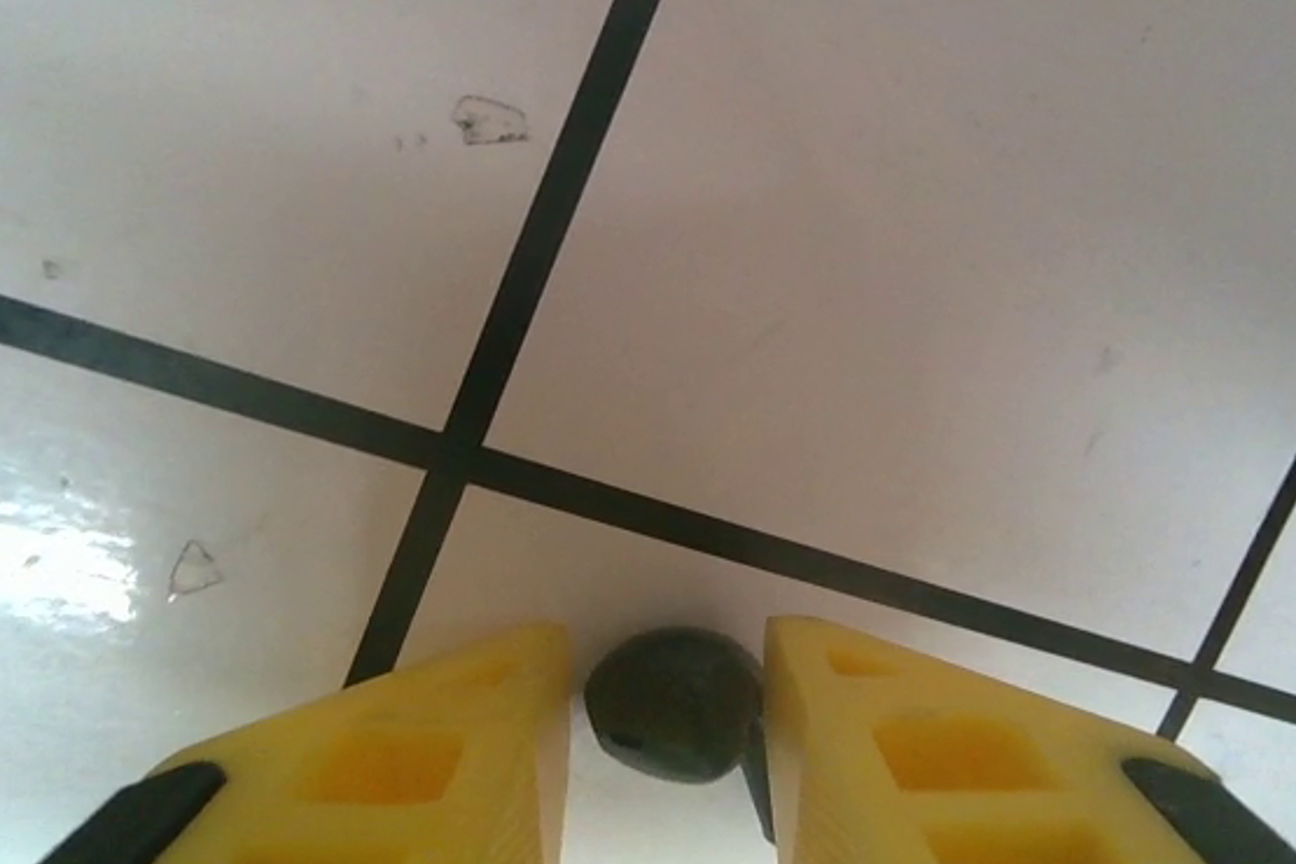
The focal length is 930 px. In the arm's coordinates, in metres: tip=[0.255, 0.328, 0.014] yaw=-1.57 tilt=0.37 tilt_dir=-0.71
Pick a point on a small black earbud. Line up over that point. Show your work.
Small black earbud: at (673, 704)
Where the gripper would land: (668, 667)
Gap right in the image ≈ 0.000 m
Gap up in the image ≈ -0.003 m
Image right, in the arm's axes = (cos(yaw), sin(yaw)) = (cos(-1.57), sin(-1.57)) = (0.001, -1.000)
Image up, in the arm's axes = (-sin(yaw), cos(yaw)) = (1.000, 0.001)
Move = gap right · image right + gap up · image up = 0.000 · (0.001, -1.000) + (-0.003) · (1.000, 0.001) = (-0.003, 0.000) m
New position = tip + move = (0.255, 0.328) + (-0.003, 0.000) = (0.252, 0.328) m
Distance to move = √((-0.003)² + 0.000²) = 0.003 m
Lined up to begin with (within 0.02 m)? 0.003 < 0.02, so yes
